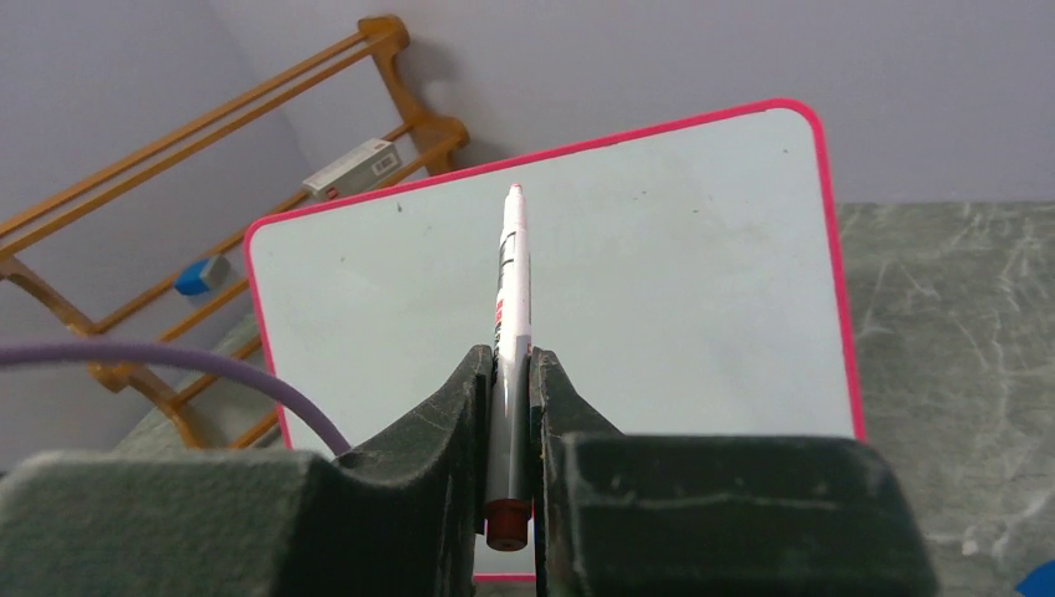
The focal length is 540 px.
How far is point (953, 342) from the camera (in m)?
0.456
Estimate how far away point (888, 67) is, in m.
0.514
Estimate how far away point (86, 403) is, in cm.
70.0
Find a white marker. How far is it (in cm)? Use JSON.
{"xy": [506, 498], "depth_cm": 11.0}
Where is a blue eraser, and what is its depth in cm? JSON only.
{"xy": [199, 279], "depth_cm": 59.5}
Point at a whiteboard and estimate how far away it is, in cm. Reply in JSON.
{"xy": [691, 314], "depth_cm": 34.9}
